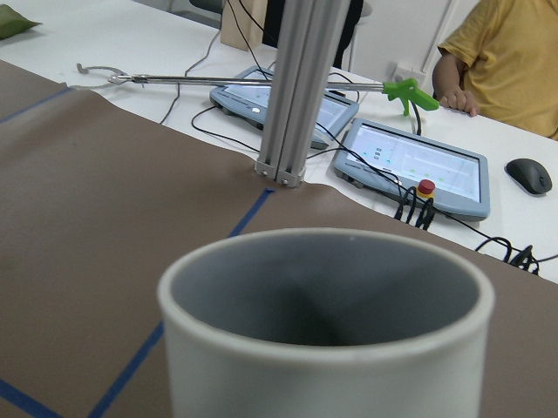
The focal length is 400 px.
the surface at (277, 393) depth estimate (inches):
4.0
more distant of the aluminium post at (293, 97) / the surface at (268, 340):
aluminium post at (293, 97)
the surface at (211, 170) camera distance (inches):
22.8
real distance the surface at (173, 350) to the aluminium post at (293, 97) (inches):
16.4
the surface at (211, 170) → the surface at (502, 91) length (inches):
41.1
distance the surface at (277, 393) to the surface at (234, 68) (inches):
42.2
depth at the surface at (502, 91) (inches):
47.9
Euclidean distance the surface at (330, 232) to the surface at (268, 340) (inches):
2.2
